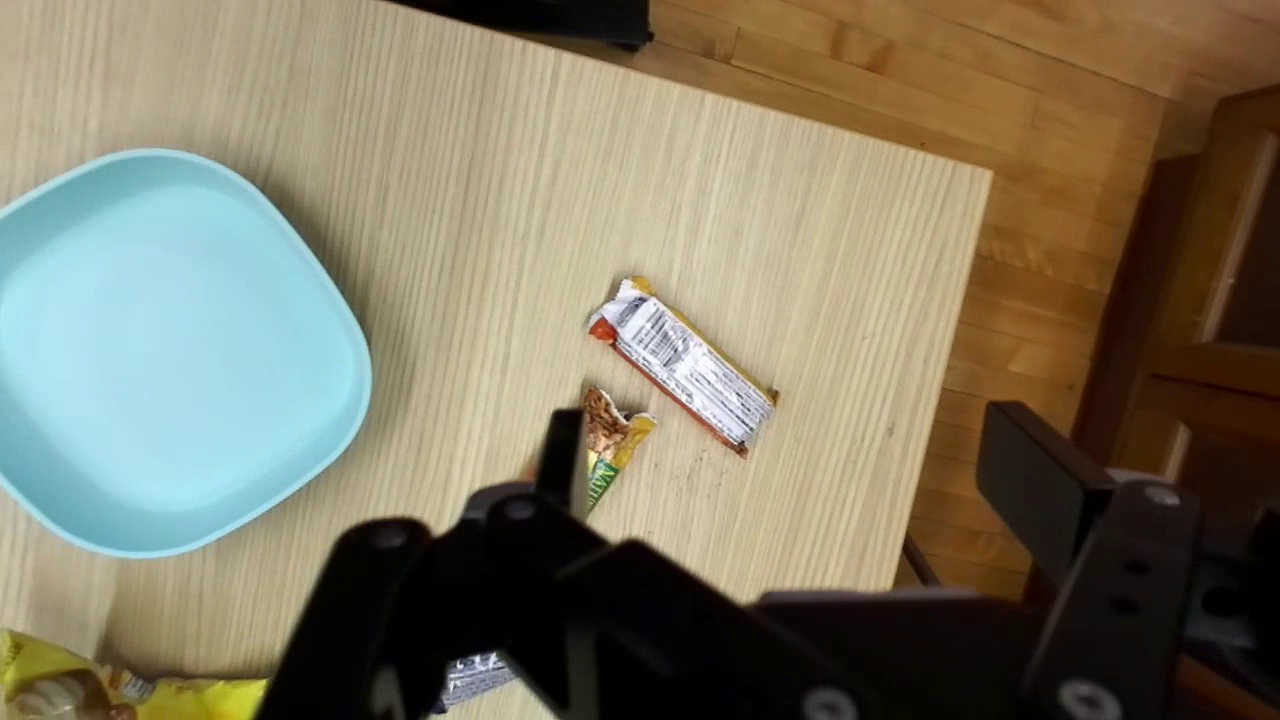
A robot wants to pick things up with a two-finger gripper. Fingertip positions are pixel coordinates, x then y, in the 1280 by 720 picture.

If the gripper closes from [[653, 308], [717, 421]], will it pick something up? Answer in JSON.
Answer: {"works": false, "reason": "too_narrow"}

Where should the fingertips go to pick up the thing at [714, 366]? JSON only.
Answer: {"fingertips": [[651, 406], [716, 323]]}

